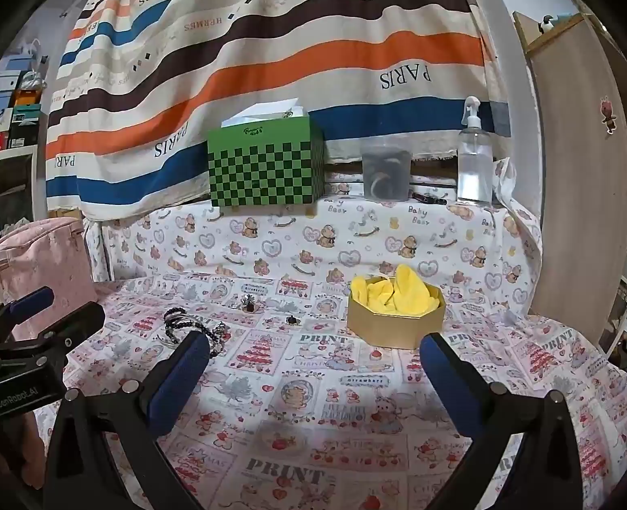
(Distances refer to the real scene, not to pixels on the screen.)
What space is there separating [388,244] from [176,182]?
1.367 feet

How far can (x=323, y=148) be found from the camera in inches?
17.25

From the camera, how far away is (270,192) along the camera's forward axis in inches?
14.47

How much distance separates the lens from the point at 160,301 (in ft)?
1.179

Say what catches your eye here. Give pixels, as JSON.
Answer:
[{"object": "gold box", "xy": [395, 315]}, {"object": "bracelets", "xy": [189, 325]}]

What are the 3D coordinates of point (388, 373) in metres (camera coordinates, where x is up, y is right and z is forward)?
(-0.110, 0.070, 0.206)

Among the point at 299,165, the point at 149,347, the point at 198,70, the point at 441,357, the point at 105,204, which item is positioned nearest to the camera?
the point at 441,357

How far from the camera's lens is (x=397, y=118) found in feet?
1.323

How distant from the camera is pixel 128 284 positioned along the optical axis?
42.0 centimetres

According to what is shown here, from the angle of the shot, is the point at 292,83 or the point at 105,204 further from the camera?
the point at 105,204

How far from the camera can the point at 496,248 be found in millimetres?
326

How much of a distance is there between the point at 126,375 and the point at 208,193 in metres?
0.394

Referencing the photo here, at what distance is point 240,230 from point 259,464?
364 mm

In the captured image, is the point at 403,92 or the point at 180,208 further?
the point at 180,208

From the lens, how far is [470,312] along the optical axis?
0.318 m

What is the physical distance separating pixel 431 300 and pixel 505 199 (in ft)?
0.792

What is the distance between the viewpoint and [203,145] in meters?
0.419

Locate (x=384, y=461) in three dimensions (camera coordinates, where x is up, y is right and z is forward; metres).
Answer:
(-0.145, 0.051, 0.126)
